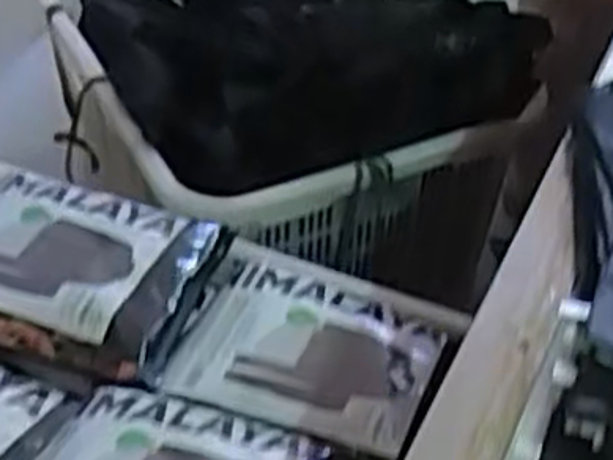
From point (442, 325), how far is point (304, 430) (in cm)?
22.1

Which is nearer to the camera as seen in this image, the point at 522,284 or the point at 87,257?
the point at 522,284

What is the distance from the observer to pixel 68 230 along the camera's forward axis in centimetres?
120.2

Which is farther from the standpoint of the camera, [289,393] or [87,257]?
[87,257]

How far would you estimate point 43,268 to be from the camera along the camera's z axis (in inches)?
45.87

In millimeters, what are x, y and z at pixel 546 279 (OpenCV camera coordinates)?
(152, 31, 653)

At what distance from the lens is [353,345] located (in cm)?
112.1

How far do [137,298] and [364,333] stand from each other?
24.1 cm

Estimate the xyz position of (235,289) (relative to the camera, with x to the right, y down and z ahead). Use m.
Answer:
(-0.078, 0.067, 1.182)

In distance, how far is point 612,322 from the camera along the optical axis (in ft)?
1.92

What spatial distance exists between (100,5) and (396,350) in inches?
37.74

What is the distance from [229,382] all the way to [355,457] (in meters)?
0.16

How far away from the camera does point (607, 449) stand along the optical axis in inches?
21.21

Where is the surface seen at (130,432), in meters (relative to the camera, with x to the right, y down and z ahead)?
(-0.164, 0.191, 0.992)

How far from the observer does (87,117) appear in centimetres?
168.8

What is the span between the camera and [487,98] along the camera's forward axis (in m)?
1.39

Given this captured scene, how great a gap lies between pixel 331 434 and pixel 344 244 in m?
0.50

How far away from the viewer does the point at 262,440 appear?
98.1 cm

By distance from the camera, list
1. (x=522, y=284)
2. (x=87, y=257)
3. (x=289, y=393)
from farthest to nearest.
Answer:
(x=87, y=257), (x=289, y=393), (x=522, y=284)

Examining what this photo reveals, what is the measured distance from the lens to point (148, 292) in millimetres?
1122

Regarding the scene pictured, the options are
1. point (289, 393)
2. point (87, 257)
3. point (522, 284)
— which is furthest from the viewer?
point (87, 257)

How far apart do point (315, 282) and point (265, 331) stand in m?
0.10
